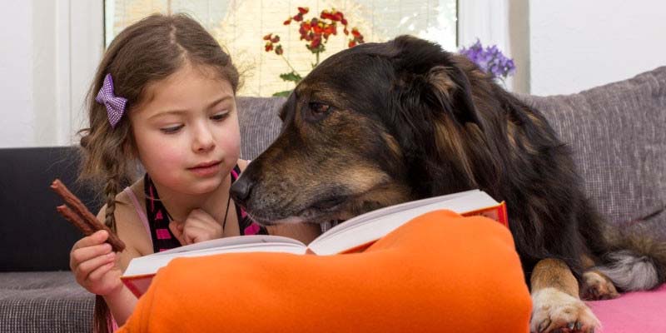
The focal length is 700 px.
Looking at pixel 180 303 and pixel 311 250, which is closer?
pixel 180 303

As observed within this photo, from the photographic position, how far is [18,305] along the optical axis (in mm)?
1749

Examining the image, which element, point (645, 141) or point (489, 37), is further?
point (489, 37)

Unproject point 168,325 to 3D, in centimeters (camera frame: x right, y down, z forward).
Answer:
(-17, 16, 72)

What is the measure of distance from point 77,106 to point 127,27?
2310 mm

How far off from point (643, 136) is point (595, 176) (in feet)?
0.72

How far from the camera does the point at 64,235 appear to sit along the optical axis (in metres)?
2.85

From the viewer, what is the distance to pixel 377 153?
1.53 metres

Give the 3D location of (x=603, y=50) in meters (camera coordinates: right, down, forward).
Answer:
(1.30, -0.56, 3.38)

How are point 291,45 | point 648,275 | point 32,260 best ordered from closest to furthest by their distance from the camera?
point 648,275, point 32,260, point 291,45

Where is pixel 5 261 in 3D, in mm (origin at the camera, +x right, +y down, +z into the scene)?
(-1326, 386, 2854)

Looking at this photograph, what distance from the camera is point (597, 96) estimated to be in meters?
2.40

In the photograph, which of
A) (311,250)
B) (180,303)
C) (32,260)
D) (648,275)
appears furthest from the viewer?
(32,260)

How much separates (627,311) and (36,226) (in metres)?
2.26

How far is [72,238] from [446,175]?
1.89 meters

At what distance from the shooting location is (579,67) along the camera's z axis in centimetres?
341

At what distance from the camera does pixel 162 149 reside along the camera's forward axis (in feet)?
5.06

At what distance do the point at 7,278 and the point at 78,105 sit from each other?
1495 millimetres

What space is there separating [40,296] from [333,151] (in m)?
0.86

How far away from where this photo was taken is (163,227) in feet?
5.80

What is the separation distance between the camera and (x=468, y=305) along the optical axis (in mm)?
772

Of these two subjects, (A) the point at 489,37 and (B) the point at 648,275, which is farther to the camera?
(A) the point at 489,37

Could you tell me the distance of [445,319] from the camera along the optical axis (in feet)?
2.54
